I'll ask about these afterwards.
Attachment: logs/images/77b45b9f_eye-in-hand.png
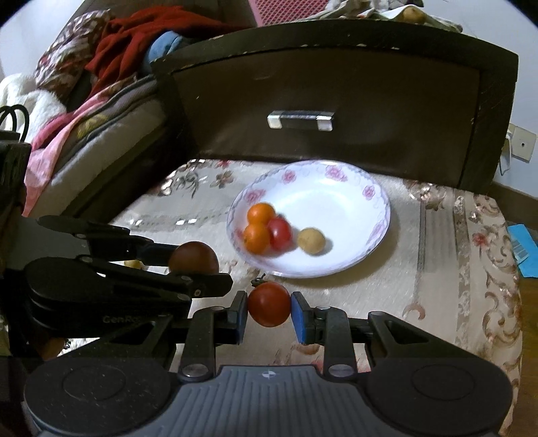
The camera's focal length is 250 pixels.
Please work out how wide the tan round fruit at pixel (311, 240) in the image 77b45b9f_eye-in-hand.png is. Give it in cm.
3.0 cm

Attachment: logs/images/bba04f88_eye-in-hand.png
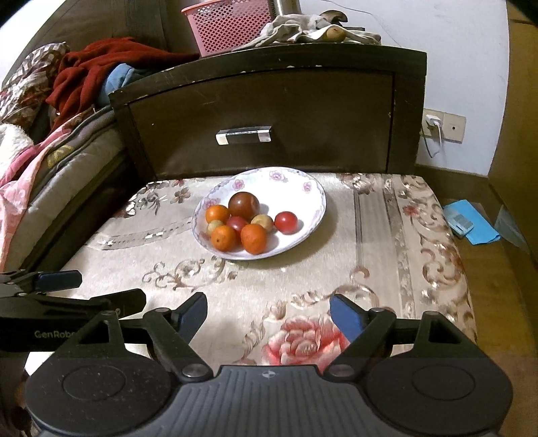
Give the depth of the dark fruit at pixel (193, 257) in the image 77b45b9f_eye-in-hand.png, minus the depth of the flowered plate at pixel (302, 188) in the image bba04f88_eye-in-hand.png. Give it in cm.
-17.8 cm

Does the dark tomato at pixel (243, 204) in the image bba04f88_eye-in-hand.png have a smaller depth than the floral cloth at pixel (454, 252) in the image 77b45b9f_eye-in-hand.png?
No

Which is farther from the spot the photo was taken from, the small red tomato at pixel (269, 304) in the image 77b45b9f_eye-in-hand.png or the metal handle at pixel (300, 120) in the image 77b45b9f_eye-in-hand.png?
The metal handle

